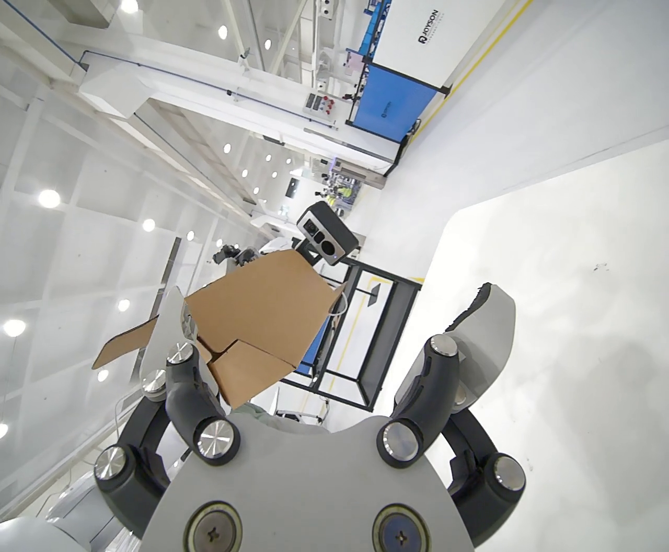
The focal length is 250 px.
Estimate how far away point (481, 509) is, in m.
0.057
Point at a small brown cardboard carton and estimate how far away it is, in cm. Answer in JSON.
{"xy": [258, 319], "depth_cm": 17.3}
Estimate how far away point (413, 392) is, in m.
0.068
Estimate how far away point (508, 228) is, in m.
0.385
